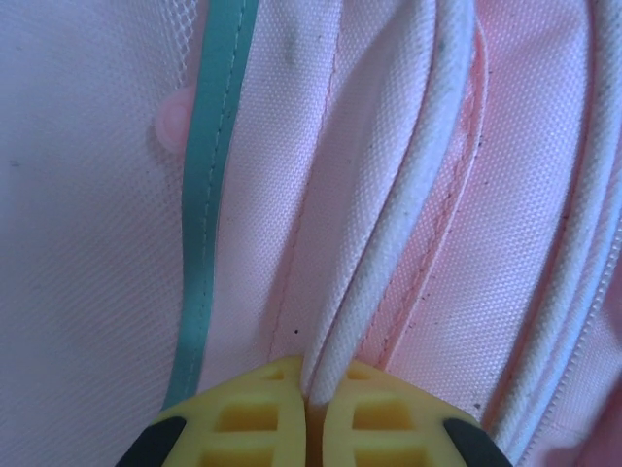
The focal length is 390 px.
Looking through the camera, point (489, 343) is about 8.6 cm away.
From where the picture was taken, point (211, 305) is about 10.4 cm away.
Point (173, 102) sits 9.8 cm from the camera.
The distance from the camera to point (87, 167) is 10.5 cm.
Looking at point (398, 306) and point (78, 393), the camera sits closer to point (398, 306).
